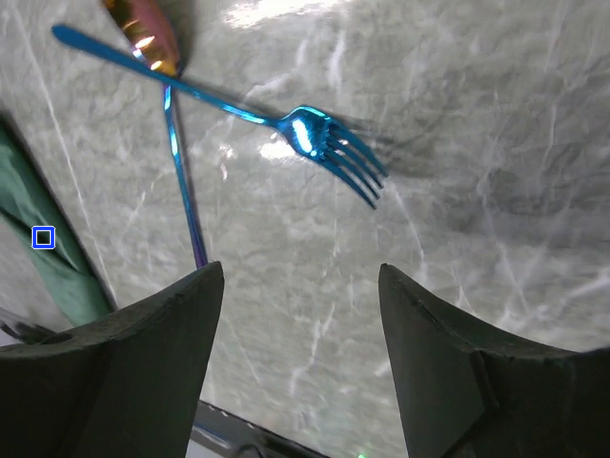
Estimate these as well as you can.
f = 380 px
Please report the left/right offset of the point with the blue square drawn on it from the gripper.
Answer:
Left: 25.4 centimeters
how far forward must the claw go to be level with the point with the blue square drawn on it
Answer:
13.7 centimeters
